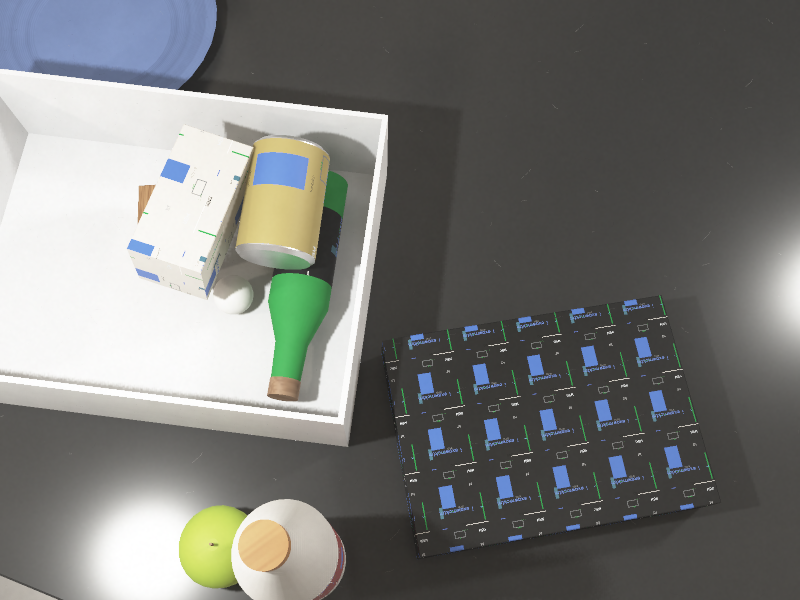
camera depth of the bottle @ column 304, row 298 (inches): 31.7
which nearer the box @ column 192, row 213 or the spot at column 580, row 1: box @ column 192, row 213
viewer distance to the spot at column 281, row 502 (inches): 24.2
